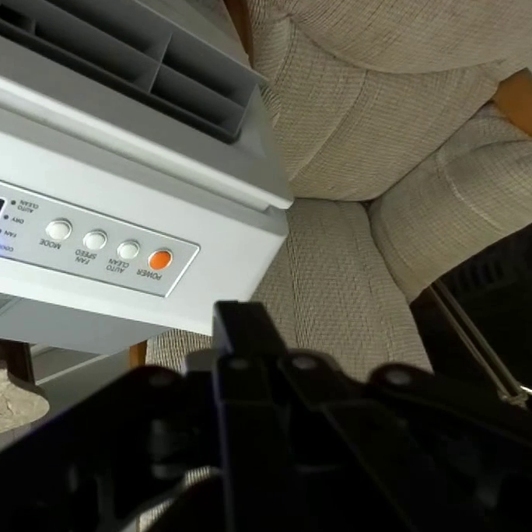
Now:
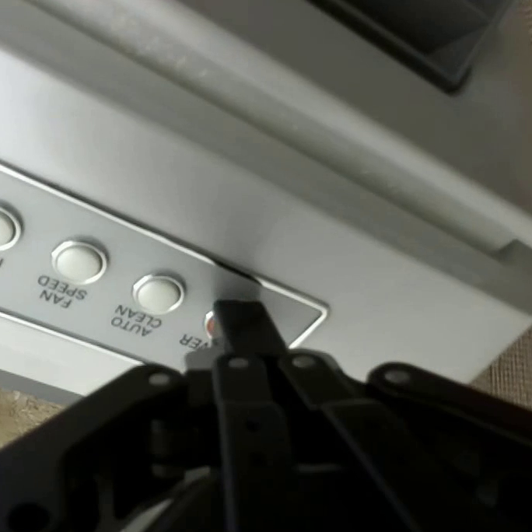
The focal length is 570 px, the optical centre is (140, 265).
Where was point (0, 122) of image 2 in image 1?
[67, 186]
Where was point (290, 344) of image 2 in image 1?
[185, 266]
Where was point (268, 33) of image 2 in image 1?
[163, 136]
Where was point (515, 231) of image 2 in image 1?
[267, 201]
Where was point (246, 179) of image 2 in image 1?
[162, 195]
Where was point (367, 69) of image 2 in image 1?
[200, 143]
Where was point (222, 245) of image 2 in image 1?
[154, 224]
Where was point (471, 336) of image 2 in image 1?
[259, 249]
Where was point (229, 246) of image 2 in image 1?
[157, 224]
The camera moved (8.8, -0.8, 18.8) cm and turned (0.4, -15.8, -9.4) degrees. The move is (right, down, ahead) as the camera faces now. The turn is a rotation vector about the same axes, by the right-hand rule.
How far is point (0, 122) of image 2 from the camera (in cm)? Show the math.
Match in image 1: (67, 186)
Lens distortion: small
With the camera's turn undone = (67, 186) rotated by (-0.4, 15.8, 9.4) degrees = (238, 192)
Parallax in x = 238 − 0 = 238 px
Pixels from centre = 238 − 140 = 98 px
Depth = (focal length × move right − pixels from centre × move ahead) ÷ parallax = (570 × 8.8 − 98 × 18.8) ÷ 238 = (5016 − 1842.4) ÷ 238 = 3173.6 ÷ 238 = 13.3 cm
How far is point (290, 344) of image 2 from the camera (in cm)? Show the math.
Match in image 1: (185, 266)
Lens distortion: small
With the camera's turn undone = (185, 266) rotated by (-0.4, 15.8, 9.4) degrees = (349, 291)
Parallax in x = 349 − 290 = 59 px
Pixels from centre = 349 − 140 = 209 px
Depth = (focal length × move right − pixels from centre × move ahead) ÷ parallax = (570 × 8.8 − 209 × 18.8) ÷ 59 = (5016 − 3929.2) ÷ 59 = 1086.8 ÷ 59 = 18.4 cm
